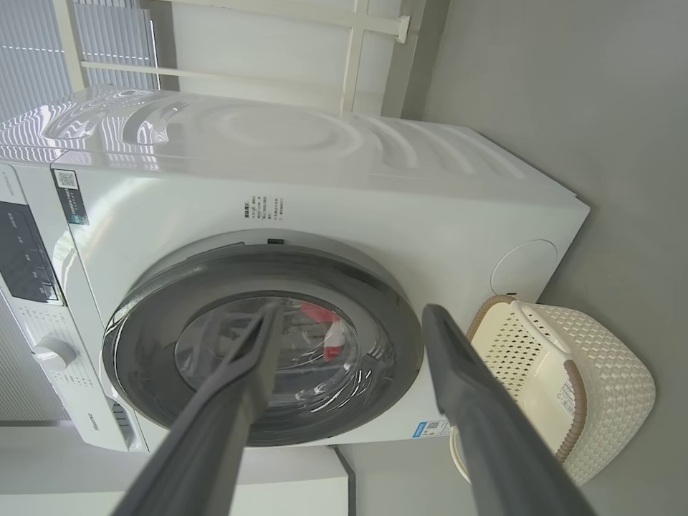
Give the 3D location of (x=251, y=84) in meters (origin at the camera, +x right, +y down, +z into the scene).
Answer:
(-0.330, -0.613, 1.289)

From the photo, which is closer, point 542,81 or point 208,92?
point 542,81

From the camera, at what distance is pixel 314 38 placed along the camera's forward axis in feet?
4.030

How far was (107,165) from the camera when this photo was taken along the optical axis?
15.39 inches

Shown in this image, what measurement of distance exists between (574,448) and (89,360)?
0.687 meters

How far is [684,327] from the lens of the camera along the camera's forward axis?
1.323 ft

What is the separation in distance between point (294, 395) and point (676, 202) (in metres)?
0.661

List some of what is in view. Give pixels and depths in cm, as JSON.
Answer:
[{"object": "grey floor", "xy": [671, 142], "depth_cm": 43.5}, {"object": "white washing machine", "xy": [313, 180], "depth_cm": 44.0}, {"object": "dark control panel", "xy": [15, 248], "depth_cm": 42.7}, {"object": "cream perforated basket", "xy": [606, 380], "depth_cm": 38.5}]

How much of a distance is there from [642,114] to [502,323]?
0.346 meters

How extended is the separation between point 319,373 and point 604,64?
710mm

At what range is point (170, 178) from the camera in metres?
0.403

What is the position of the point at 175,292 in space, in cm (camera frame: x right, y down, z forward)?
(-20.8, 4.3, 42.7)

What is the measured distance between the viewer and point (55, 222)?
1.355 ft

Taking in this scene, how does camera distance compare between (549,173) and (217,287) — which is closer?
(217,287)

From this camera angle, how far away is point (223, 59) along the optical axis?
4.053 feet

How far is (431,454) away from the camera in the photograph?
3.319 feet

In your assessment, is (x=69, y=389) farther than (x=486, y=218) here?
Yes

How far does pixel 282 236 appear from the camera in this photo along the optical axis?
17.38 inches
